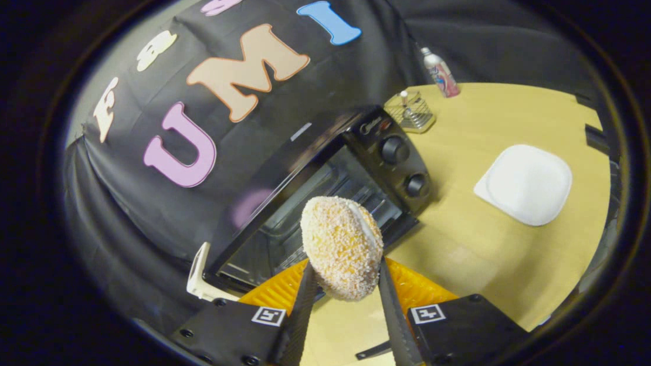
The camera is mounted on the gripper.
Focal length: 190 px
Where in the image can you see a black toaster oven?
[327, 161]
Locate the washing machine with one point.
I'd need a view that shows the washing machine, and this one doesn't.
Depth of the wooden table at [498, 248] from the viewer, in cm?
14.8 cm.
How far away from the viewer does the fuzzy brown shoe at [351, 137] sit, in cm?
I can't tell, because I don't see any fuzzy brown shoe.
